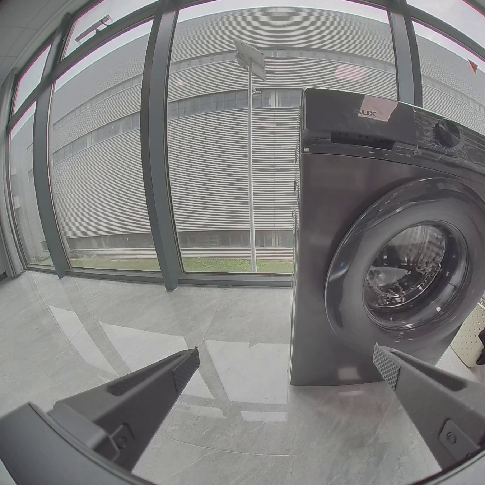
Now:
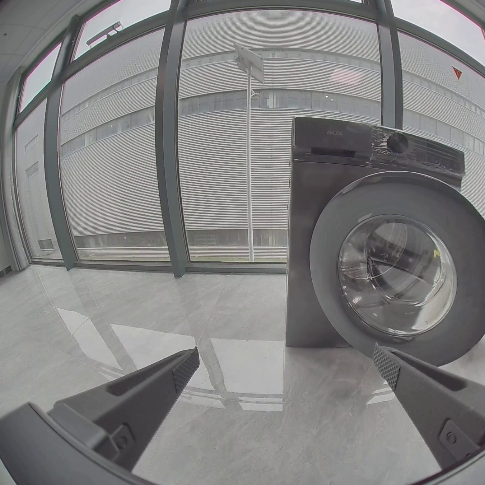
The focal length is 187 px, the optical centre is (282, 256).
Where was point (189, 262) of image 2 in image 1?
[183, 273]
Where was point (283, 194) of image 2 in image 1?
[288, 198]
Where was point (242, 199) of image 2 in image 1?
[240, 203]
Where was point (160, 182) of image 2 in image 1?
[147, 185]
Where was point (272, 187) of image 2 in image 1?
[275, 190]
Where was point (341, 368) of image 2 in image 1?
[356, 409]
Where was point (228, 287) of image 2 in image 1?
[225, 303]
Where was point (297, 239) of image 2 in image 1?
[309, 266]
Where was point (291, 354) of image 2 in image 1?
[297, 392]
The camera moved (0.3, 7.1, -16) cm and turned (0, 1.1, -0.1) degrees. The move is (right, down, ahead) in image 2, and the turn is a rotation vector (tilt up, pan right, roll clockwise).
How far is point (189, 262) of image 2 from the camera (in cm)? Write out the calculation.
Same point in image 1: (183, 273)
Lens distortion: too large to triangulate
Depth ≈ 140.6 cm
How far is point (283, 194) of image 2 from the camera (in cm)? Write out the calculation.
Same point in image 1: (288, 198)
Lens distortion: small
With the camera's turn undone = (288, 198) rotated by (0, -1.1, 0.1) degrees = (285, 198)
Parallax in y = 198 − 194 = 4 px, too small to triangulate
Depth ≈ 121.9 cm
